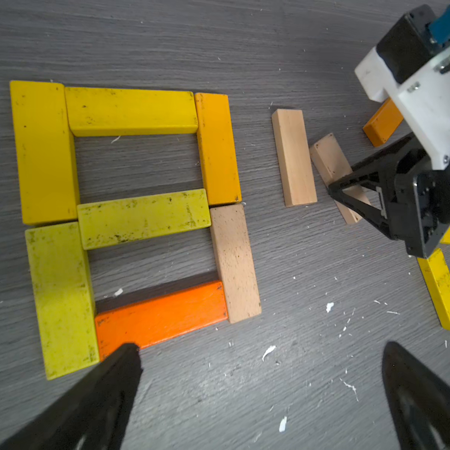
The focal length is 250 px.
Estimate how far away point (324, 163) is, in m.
0.264
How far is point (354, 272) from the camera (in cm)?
27.4
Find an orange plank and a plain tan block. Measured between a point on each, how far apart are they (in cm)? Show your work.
Orange plank: at (164, 317), depth ≈ 18.3 cm
Plain tan block: at (289, 127), depth ≈ 24.6 cm
Offset in the image plane ≈ 18.1 cm
Depth offset = 24.6 - 18.3 = 6.3 cm
Straight-line distance = sqrt(offset in the image plane^2 + depth offset^2) = sqrt(18.1^2 + 6.3^2) = 19.2 cm
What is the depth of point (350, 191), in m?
0.259
